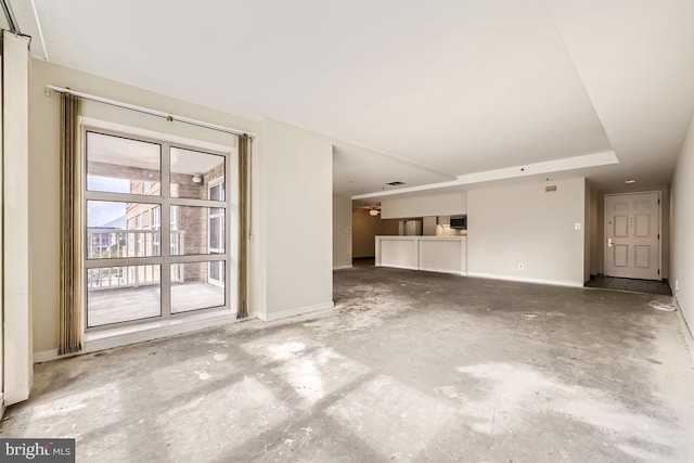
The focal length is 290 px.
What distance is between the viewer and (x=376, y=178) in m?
7.30

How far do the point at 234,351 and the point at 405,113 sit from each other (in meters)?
3.39

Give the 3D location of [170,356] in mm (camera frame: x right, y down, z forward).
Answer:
(-1681, 1190, 2736)

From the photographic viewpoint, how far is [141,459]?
1.47m

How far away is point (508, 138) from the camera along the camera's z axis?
459 cm

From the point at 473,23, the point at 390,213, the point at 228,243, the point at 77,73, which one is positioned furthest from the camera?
the point at 390,213

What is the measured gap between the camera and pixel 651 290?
19.7 feet

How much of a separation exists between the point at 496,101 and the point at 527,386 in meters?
2.96

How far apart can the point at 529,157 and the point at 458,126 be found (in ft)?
8.40

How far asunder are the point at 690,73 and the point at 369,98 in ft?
8.96

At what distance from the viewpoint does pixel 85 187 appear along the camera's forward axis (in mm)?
2902

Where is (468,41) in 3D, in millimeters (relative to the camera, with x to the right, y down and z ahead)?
(974, -1515, 2289)

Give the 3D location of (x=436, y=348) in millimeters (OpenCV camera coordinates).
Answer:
(913, 1196, 2928)

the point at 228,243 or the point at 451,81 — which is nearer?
the point at 451,81

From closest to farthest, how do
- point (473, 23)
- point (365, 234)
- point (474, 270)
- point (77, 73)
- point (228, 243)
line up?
1. point (473, 23)
2. point (77, 73)
3. point (228, 243)
4. point (474, 270)
5. point (365, 234)

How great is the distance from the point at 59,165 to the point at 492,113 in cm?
475

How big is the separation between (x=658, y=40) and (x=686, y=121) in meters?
2.24

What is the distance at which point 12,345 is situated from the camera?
197 centimetres

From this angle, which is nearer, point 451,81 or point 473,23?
point 473,23

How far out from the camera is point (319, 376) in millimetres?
2326

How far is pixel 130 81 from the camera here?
2.99 metres

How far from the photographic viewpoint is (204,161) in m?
4.20

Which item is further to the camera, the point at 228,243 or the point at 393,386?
the point at 228,243
